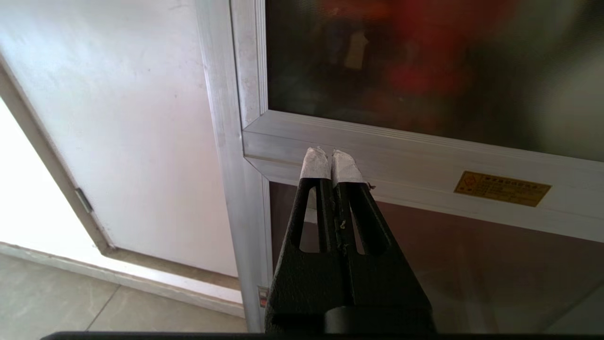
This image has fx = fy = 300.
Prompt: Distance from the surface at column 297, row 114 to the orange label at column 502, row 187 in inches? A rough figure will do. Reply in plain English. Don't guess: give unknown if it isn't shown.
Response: They're about 9 inches apart.

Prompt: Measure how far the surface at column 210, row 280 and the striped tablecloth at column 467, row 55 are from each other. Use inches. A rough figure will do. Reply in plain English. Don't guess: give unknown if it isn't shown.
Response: unknown

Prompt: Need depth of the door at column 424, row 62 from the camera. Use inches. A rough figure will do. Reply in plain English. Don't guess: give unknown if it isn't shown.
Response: I'd estimate 11 inches.

